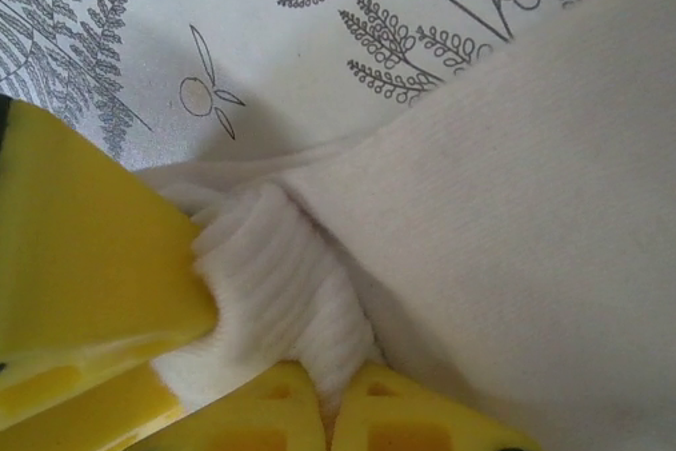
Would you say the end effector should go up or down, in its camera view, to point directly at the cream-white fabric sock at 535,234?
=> up
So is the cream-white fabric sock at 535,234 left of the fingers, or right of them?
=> right
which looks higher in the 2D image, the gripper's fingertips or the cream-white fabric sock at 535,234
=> the cream-white fabric sock at 535,234
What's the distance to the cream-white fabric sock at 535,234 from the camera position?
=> 7.6 centimeters
